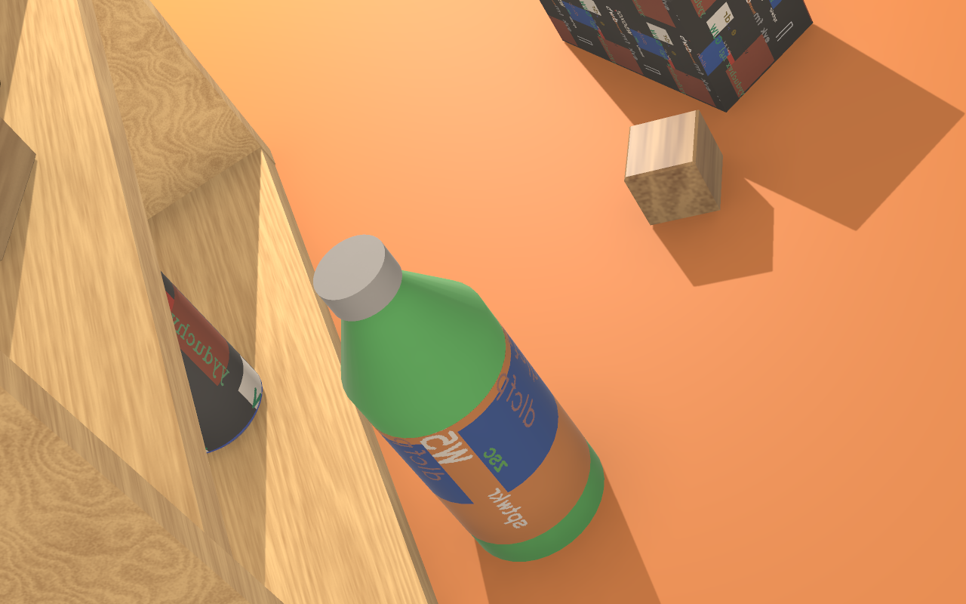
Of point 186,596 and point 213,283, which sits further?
point 213,283

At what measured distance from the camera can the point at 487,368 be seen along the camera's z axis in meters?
0.602

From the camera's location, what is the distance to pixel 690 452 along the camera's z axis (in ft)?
2.190

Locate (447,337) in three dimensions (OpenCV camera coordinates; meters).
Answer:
(-0.013, 0.013, 0.592)

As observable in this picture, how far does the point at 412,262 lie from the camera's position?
82.2 centimetres

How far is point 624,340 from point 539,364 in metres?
0.042

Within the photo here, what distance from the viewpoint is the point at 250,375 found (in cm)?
77.8

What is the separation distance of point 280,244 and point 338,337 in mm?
75

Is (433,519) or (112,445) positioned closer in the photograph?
(112,445)

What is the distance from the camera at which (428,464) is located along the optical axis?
62.3cm

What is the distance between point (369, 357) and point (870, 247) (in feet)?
0.773

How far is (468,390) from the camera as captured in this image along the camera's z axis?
23.50 inches

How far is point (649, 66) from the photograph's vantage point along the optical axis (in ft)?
2.660

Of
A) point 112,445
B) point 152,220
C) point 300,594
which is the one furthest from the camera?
point 152,220

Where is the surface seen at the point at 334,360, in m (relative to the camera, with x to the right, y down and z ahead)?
(-0.072, 0.028, 0.780)

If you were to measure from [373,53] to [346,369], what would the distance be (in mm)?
388

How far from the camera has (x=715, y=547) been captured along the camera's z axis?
0.634m
